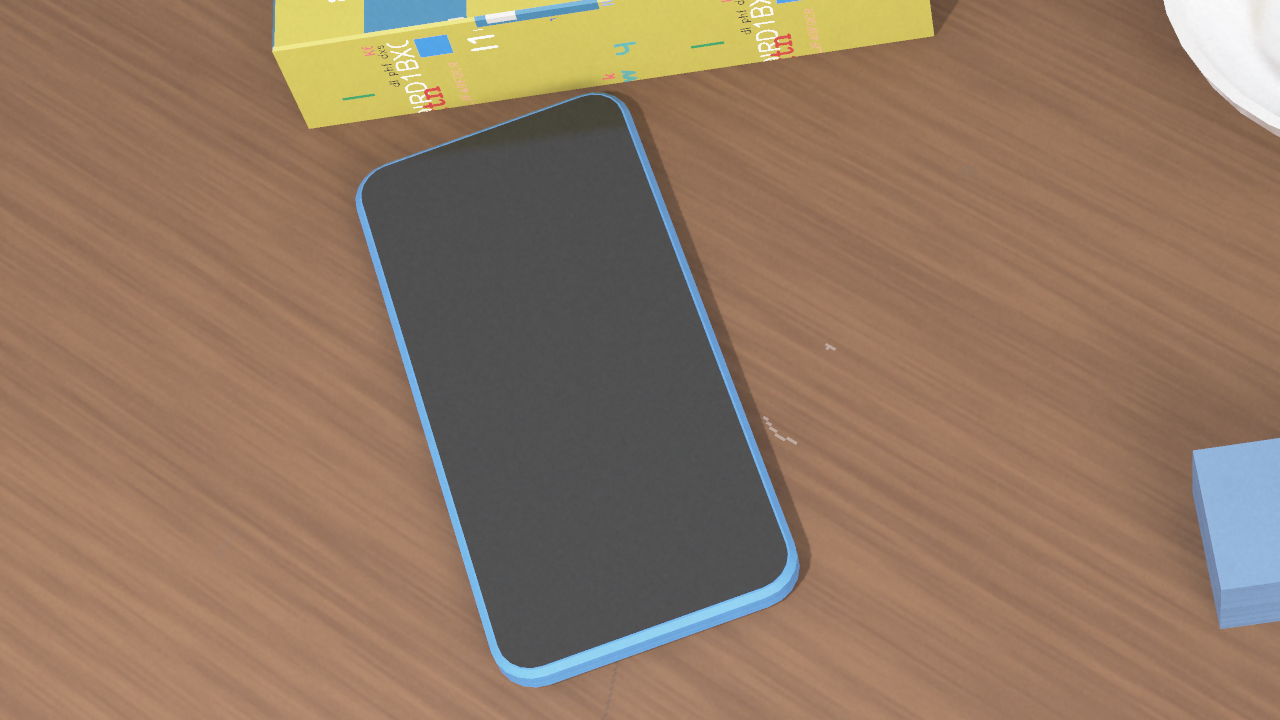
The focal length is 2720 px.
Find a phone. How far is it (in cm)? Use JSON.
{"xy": [572, 392], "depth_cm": 66.4}
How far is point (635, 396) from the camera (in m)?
0.66
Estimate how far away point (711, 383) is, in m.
0.66
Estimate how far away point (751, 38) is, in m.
0.70
